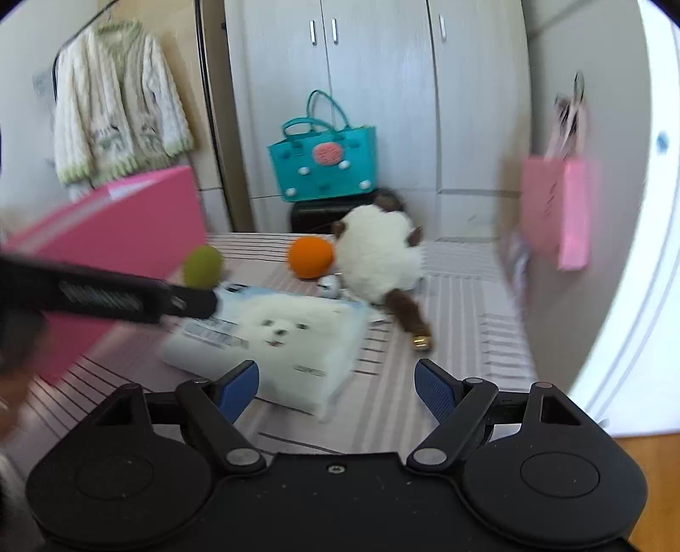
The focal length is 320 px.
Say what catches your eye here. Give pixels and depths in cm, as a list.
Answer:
- knitted cardigan [119,123]: 75.3 cm
- green sponge [202,267]: 27.8 cm
- orange sponge [310,257]: 27.2 cm
- plush [378,255]: 22.4 cm
- pack [275,335]: 19.7 cm

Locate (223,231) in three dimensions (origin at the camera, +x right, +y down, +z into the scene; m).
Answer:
(-0.496, -0.277, 1.322)

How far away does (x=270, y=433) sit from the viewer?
0.517 feet

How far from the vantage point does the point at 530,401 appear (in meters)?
0.076

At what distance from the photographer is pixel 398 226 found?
231mm

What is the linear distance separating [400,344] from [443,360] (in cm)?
3.1

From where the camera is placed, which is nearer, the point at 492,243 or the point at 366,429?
the point at 366,429

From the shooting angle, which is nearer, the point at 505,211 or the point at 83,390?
the point at 83,390

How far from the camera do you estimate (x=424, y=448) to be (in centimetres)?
6.2

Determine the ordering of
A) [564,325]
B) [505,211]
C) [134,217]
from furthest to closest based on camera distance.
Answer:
1. [505,211]
2. [564,325]
3. [134,217]

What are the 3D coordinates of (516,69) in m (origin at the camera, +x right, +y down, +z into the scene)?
(0.585, -0.731, 0.706)

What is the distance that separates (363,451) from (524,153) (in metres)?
1.103

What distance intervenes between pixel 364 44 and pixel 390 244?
0.919m

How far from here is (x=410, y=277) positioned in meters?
0.233

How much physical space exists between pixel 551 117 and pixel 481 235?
0.509 m

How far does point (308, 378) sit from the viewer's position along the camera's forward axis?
0.557 feet

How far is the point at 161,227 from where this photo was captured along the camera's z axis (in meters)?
0.305

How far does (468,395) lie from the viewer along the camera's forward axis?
8.8 centimetres
